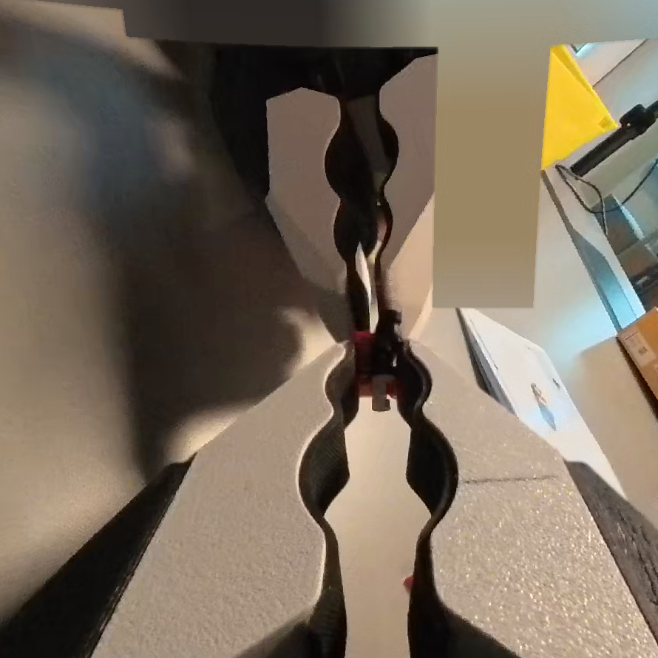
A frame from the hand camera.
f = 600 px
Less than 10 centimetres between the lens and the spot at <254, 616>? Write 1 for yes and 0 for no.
1

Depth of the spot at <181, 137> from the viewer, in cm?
approx. 24.9 centimetres

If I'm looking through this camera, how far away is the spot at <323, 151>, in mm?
approx. 188 millimetres

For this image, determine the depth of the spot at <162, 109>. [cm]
approx. 25.2 centimetres

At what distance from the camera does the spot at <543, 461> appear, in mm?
approx. 91 millimetres

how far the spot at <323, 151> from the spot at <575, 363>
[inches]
approx. 12.6 inches

